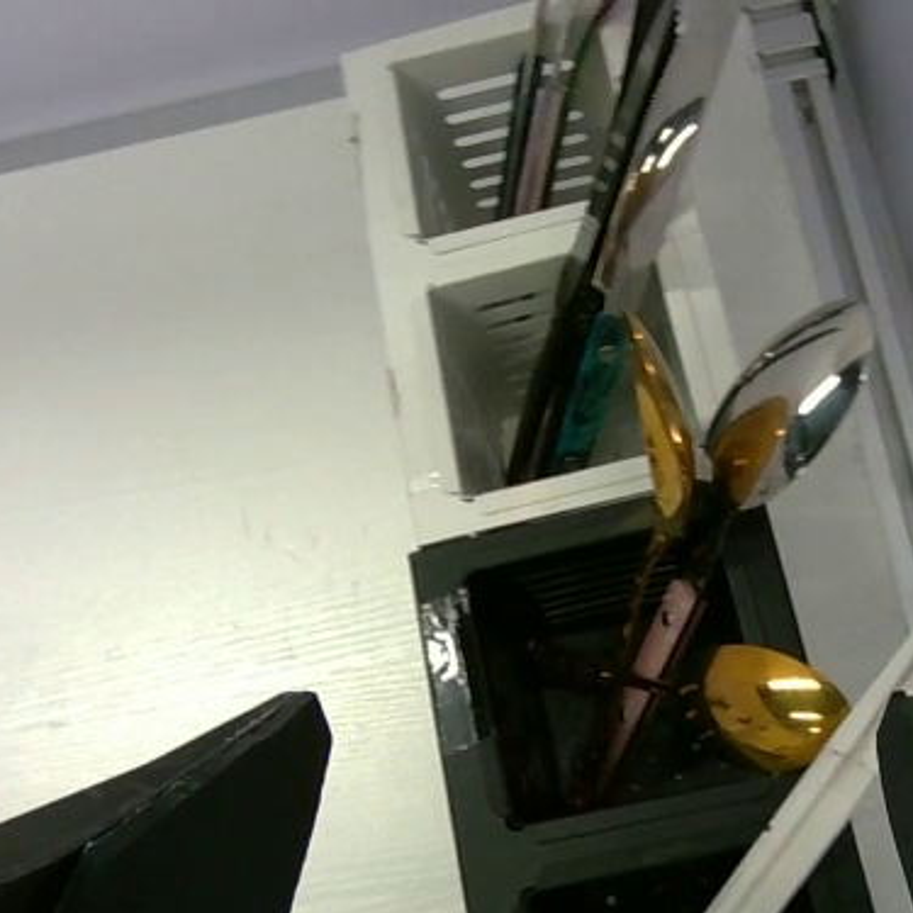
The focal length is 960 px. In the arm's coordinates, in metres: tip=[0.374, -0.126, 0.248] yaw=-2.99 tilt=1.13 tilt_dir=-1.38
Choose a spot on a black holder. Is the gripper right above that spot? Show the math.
Black holder: at (463, 807)
Spot straight below the gripper: (649, 792)
Gap right in the picture ≈ -0.048 m
Gap up in the picture ≈ -0.008 m
Picture right, in the arm's axes = (cos(yaw), sin(yaw)) = (cos(-2.99), sin(-2.99)) = (-0.989, -0.151)
Picture up, in the arm's axes = (-sin(yaw), cos(yaw)) = (0.151, -0.989)
Move = gap right * picture right + gap up * picture up = -0.048 * (-0.989, -0.151) + (-0.008) * (0.151, -0.989) = (0.046, 0.015) m
New position = tip + move = (0.374, -0.126) + (0.046, 0.015) = (0.420, -0.111) m
Length of the move = sqrt(0.046^2 + 0.015^2) = 0.048 m
Lined up (within 0.02 m)? 0.048 >= 0.02, so no
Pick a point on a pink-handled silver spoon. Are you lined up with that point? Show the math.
Pink-handled silver spoon: at (811, 393)
Spot straight below the gripper: (649, 792)
Gap right in the picture ≈ 0.048 m
Gap up in the picture ≈ 0.093 m
Picture right, in the arm's axes = (cos(yaw), sin(yaw)) = (cos(-2.99), sin(-2.99)) = (-0.989, -0.151)
Picture up, in the arm's axes = (-sin(yaw), cos(yaw)) = (0.151, -0.989)
Move = gap right * picture right + gap up * picture up = 0.048 * (-0.989, -0.151) + 0.093 * (0.151, -0.989) = (-0.033, -0.099) m
New position = tip + move = (0.374, -0.126) + (-0.033, -0.099) = (0.341, -0.225) m
Length of the move = sqrt((-0.033)^2 + (-0.099)^2) = 0.104 m
Lined up (within 0.02 m)? 0.104 >= 0.02, so no
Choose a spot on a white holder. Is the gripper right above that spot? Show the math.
White holder: at (390, 220)
Spot straight below the gripper: (649, 792)
Gap right in the picture ≈ -0.080 m
Gap up in the picture ≈ 0.180 m
Picture right, in the arm's axes = (cos(yaw), sin(yaw)) = (cos(-2.99), sin(-2.99)) = (-0.989, -0.151)
Picture up, in the arm's axes = (-sin(yaw), cos(yaw)) = (0.151, -0.989)
Move = gap right * picture right + gap up * picture up = -0.080 * (-0.989, -0.151) + 0.180 * (0.151, -0.989) = (0.106, -0.166) m
New position = tip + move = (0.374, -0.126) + (0.106, -0.166) = (0.480, -0.292) m
Length of the move = sqrt(0.106^2 + (-0.166)^2) = 0.197 m
Lined up (within 0.02 m)? 0.197 >= 0.02, so no
